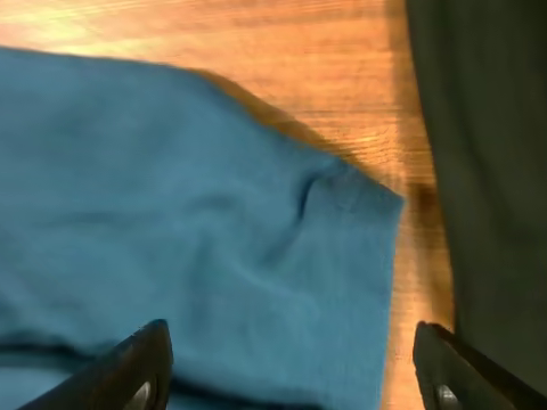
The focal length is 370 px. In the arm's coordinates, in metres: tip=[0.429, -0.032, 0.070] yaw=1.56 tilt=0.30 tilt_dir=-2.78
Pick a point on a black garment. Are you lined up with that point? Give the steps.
Black garment: at (536, 66)
Where the gripper would land: (320, 254)
Error right in the image ≈ 0.080 m
Error up in the image ≈ 0.080 m
Image right, in the arm's axes = (cos(yaw), sin(yaw)) = (cos(1.56), sin(1.56)) = (0.011, 1.000)
Image up, in the arm's axes = (-sin(yaw), cos(yaw)) = (-1.000, 0.011)
Move = error right * image right + error up * image up = 0.080 * (0.011, 1.000) + 0.080 * (-1.000, 0.011) = (-0.079, 0.081) m
Target = tip + move = (0.429, -0.032) + (-0.079, 0.081) = (0.350, 0.049) m
Length of the move = sqrt((-0.079)^2 + 0.081^2) = 0.113 m
Lined up (within 0.02 m)? 0.113 >= 0.02, so no
